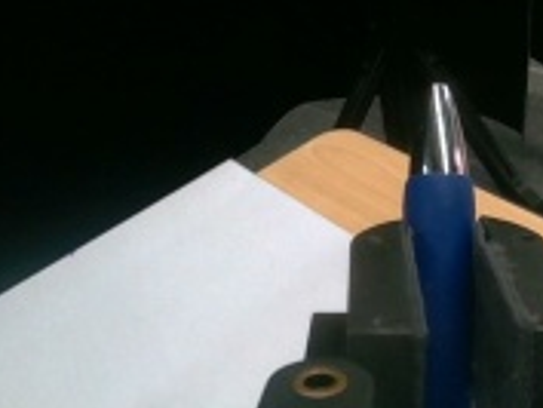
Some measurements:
camera range to the blue pen seen at x=440, y=253: 9.5 centimetres
the surface at x=204, y=265 depth estimate: 40.5 centimetres
the surface at x=449, y=283 z distance from camera: 9.4 centimetres
